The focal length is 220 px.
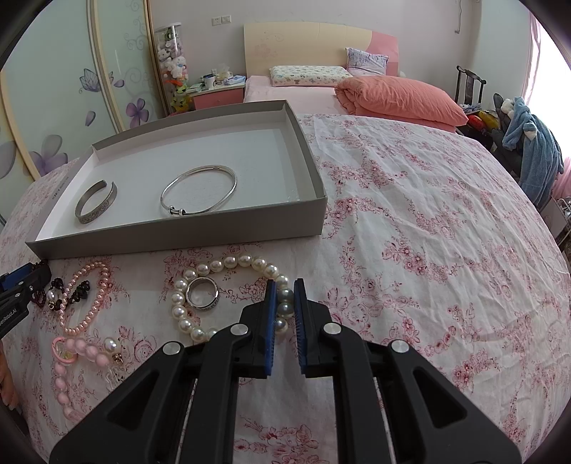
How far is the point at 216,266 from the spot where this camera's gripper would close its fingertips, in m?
0.049

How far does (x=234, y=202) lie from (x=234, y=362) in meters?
0.131

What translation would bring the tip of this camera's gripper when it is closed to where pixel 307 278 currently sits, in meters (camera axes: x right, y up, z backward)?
(0.013, 0.008, -0.004)

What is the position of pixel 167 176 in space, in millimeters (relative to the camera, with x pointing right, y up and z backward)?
(-124, 58, -204)

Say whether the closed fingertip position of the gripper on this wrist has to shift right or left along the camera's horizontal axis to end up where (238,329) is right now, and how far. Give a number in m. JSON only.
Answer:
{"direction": "left", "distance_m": 0.019}

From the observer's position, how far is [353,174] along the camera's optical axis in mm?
198

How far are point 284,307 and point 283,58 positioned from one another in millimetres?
2103

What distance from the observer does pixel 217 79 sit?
152.5cm

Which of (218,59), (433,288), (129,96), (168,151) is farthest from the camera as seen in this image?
(218,59)

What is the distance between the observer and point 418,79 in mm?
1661

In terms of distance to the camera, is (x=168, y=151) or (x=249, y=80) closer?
(x=168, y=151)

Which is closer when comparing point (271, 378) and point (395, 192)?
point (271, 378)

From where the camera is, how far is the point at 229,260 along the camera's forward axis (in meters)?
0.140

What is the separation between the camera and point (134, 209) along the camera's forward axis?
0.175 metres

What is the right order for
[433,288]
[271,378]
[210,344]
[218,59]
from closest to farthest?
[210,344], [271,378], [433,288], [218,59]

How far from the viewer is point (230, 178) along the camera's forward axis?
0.193m

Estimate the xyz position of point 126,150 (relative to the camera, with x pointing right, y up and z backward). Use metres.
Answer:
(-0.241, 0.124, -0.254)

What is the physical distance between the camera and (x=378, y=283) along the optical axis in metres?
0.128

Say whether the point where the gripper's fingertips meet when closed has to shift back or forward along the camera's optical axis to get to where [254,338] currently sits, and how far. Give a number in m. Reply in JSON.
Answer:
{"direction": "back", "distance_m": 0.053}

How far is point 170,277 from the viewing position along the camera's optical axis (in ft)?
0.435

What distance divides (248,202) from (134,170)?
0.174 meters

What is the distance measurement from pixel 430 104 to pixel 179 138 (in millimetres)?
1167

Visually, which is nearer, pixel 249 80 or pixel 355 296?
pixel 355 296

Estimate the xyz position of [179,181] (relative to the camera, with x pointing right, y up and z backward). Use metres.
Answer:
(-0.105, 0.050, -0.197)

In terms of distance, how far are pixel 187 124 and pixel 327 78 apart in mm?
1547

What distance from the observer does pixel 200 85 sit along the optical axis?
1.511 meters

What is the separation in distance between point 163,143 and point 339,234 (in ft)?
0.859
